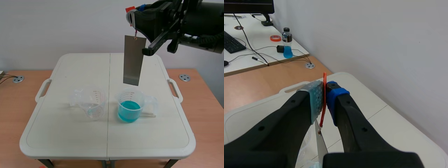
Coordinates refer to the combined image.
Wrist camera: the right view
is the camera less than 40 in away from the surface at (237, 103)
Yes.
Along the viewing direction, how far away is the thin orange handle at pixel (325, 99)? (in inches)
5.1 in.
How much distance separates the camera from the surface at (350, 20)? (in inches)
29.4 in.
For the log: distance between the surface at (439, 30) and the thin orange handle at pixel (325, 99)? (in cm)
54.8 cm.
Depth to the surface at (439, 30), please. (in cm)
47.9 cm.
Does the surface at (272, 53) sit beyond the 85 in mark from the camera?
No.
